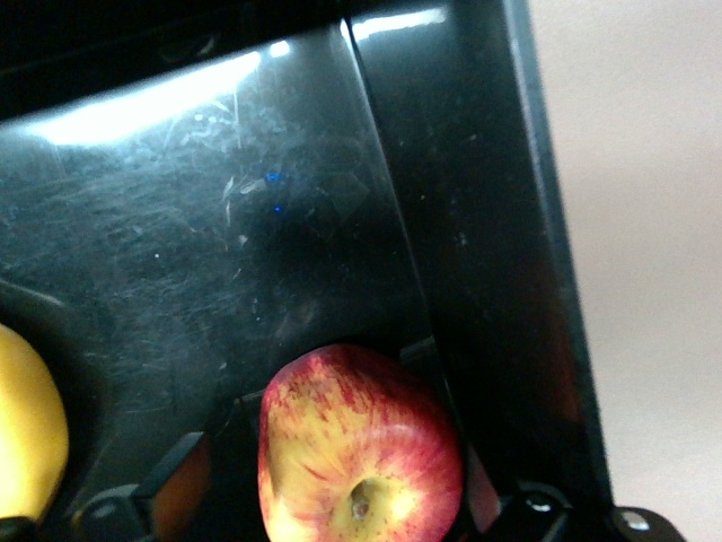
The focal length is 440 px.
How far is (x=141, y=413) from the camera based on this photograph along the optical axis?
0.179 metres

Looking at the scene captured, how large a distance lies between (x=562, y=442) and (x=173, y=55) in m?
0.166

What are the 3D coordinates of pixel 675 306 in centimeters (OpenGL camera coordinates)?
(14.9, -1.5, -20.8)

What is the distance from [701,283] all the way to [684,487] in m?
0.120

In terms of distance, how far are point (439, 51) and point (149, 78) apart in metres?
0.107

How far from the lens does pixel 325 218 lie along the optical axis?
17.0cm

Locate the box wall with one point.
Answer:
[485, 227]

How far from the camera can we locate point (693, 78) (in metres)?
0.179

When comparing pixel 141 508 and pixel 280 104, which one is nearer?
pixel 141 508

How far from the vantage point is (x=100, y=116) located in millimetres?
149

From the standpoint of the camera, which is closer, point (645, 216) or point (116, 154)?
point (116, 154)

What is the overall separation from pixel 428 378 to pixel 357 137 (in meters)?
0.108

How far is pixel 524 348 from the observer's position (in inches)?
4.19

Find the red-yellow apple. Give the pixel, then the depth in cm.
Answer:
[361,451], 12.5 cm

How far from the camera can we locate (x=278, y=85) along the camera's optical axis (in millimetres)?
155

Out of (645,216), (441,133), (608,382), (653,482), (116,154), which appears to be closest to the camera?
(441,133)

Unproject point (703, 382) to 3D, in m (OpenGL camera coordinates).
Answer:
(0.175, -0.055, -0.223)

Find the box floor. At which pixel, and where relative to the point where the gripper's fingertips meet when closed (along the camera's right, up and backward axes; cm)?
(227, 227), offset (-4.2, 8.1, -0.1)

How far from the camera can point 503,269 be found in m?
0.101

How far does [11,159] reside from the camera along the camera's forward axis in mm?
148
